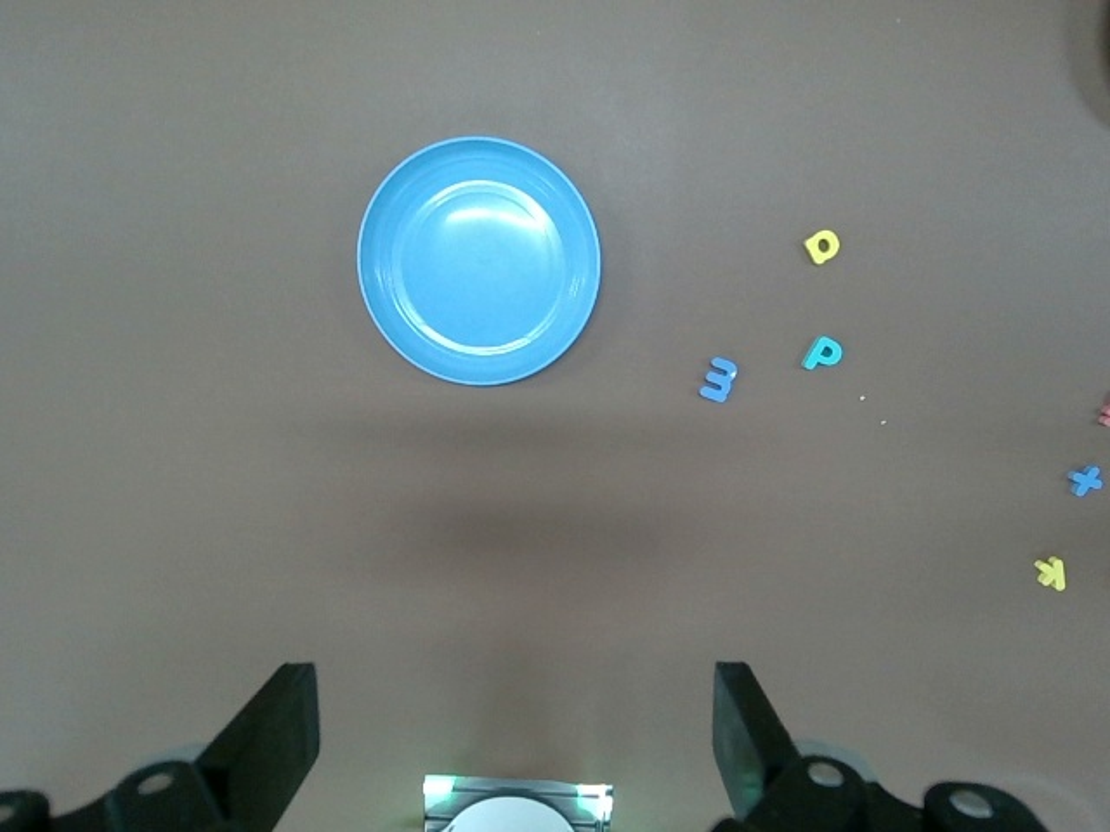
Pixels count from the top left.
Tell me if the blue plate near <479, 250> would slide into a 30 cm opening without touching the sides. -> Yes.
